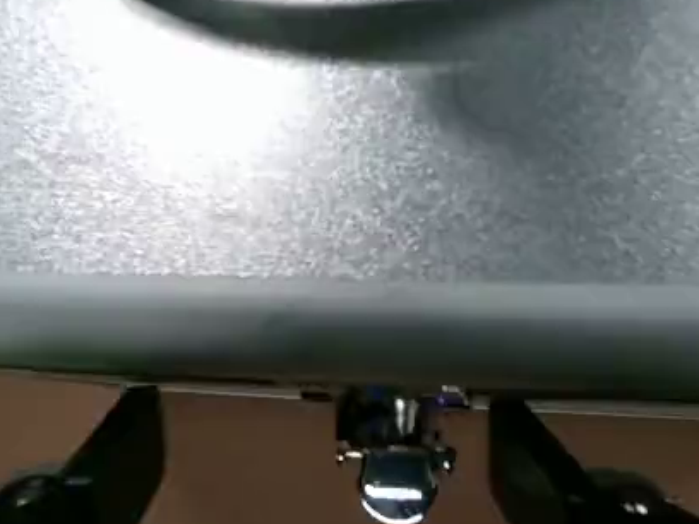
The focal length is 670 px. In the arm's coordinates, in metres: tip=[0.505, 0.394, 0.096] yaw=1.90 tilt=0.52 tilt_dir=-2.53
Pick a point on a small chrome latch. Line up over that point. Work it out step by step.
Small chrome latch: at (398, 473)
Going straight down, the gripper lands at: (332, 401)
Gap right in the image ≈ 0.016 m
Gap up in the image ≈ -0.015 m
Image right, in the arm's axes = (cos(yaw), sin(yaw)) = (cos(1.90), sin(1.90)) = (-0.323, 0.946)
Image up, in the arm's axes = (-sin(yaw), cos(yaw)) = (-0.946, -0.323)
Move = gap right · image right + gap up · image up = 0.016 · (-0.323, 0.946) + (-0.015) · (-0.946, -0.323) = (0.009, 0.020) m
Goal = tip + move = (0.505, 0.394) + (0.009, 0.020) = (0.514, 0.414) m
Length of the move = √(0.009² + 0.020²) = 0.022 m
Lined up to begin with (within 0.02 m)? 0.022 ≥ 0.02, so no
